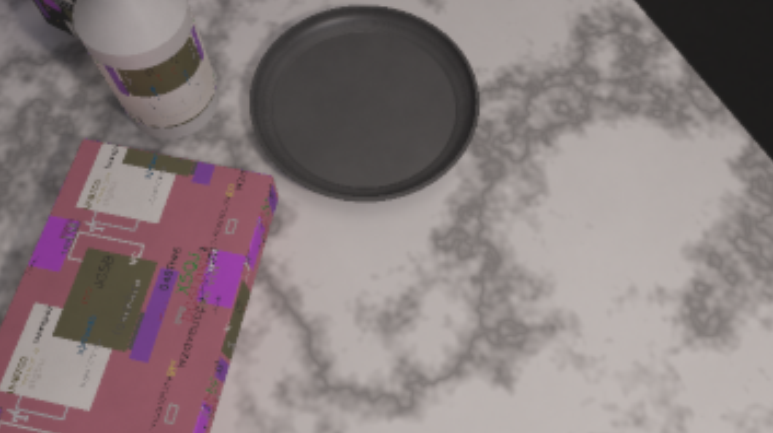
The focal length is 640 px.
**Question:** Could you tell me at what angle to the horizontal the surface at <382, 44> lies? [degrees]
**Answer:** 1

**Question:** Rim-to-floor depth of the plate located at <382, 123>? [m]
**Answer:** 0.012

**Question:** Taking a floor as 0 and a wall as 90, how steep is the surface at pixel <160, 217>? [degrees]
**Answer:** 0

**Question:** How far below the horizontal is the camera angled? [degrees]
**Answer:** 67

